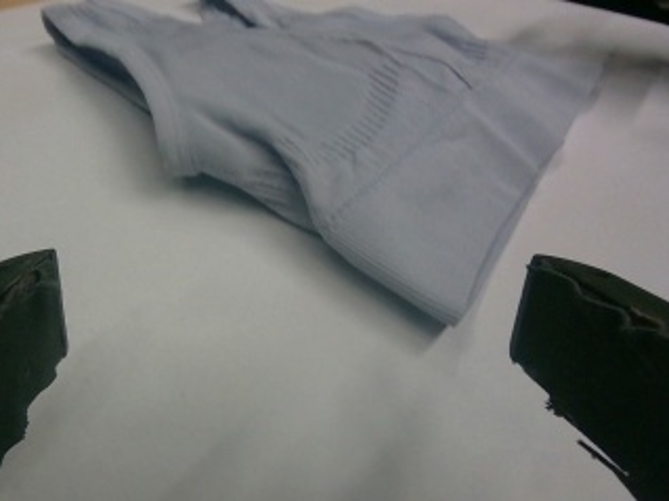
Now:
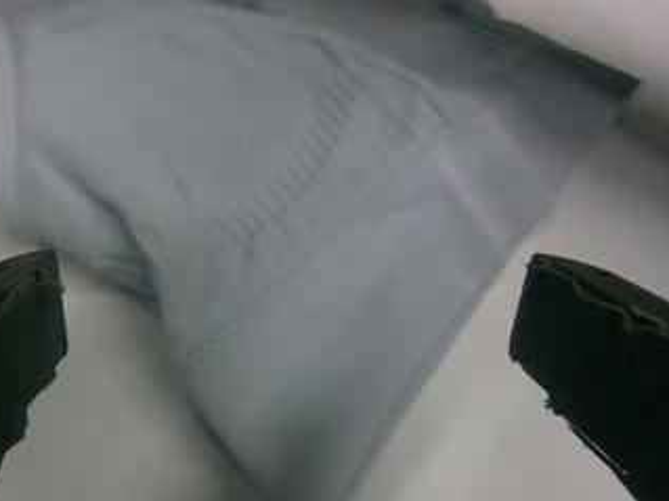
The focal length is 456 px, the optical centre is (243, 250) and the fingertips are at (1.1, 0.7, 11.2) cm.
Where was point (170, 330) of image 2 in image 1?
[315, 204]
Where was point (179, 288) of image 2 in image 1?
[316, 177]
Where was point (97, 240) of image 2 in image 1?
[245, 160]
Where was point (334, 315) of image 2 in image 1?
[424, 199]
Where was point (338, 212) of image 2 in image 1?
[408, 140]
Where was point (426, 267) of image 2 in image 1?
[480, 176]
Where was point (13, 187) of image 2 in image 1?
[182, 130]
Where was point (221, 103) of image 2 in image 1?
[304, 84]
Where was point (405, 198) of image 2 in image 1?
[453, 131]
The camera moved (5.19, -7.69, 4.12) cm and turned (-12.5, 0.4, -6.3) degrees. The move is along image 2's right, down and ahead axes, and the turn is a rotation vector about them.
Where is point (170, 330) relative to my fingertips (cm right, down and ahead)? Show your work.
Match in image 1: (315, 204)
Lens distortion: small
Without the rotation = (315, 204) rotated by (12.5, -0.4, 6.3) degrees = (325, 108)
Parallax in y = 108 - 330 = -222 px
Pixels from centre = 108 - 250 = -142 px
Depth = (focal length × move down - pixels from centre × move ahead) / parallax = (456 × (-7.69) - (-142) × 4.12) / (-222) = (-3506.64 - (-585.04)) / (-222) = -2921.6 / (-222) = 13.2 cm
Right of the camera = (x - centre x) × depth / focal length = (170 - 243) × 13.2 / 456 = -2.1 cm
Down from the camera = (y - centre y) × depth / focal length = (330 - 250) × 13.2 / 456 = 2.3 cm
From the fingertips = (right, down, depth) - fingertips = (-2.1, 2.3, 13.2) - (1.1, 0.7, 11.2) = (-3.2, 1.6, 2.0) cm
Is that point where the fingertips would close? no
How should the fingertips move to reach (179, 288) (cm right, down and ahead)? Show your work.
Match in image 1: (316, 177)
Lens distortion: small
Without the rotation = (316, 177) rotated by (12.5, -0.4, 6.3) degrees = (331, 79)
Parallax in y = 79 - 288 = -209 px
Pixels from centre = 79 - 250 = -171 px
Depth = (focal length × move down - pixels from centre × move ahead) / parallax = (456 × (-7.69) - (-171) × 4.12) / (-209) = (-3506.64 - (-704.52)) / (-209) = -2802.12 / (-209) = 13.4 cm
Right of the camera = (x - centre x) × depth / focal length = (179 - 243) × 13.4 / 456 = -1.9 cm
Down from the camera = (y - centre y) × depth / focal length = (288 - 250) × 13.4 / 456 = 1.1 cm
From the fingertips = (right, down, depth) - fingertips = (-1.9, 1.1, 13.4) - (1.1, 0.7, 11.2) = (-3.0, 0.4, 2.2) cm
Is that point where the fingertips would close? no
